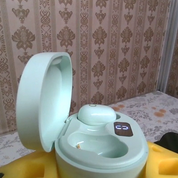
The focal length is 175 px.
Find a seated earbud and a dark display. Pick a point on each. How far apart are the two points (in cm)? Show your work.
Seated earbud: at (96, 114), depth ≈ 9.1 cm
Dark display: at (123, 129), depth ≈ 8.4 cm
Difference in the image plane ≈ 1.4 cm
Depth difference = 9.1 − 8.4 = 0.7 cm
Straight-line distance = √(difference in the image plane² + depth difference²) = √(1.4² + 0.7²) = 1.6 cm
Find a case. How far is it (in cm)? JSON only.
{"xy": [102, 158], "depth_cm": 6.1}
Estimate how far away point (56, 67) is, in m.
0.091
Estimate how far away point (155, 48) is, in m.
0.895
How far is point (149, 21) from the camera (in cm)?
80.7
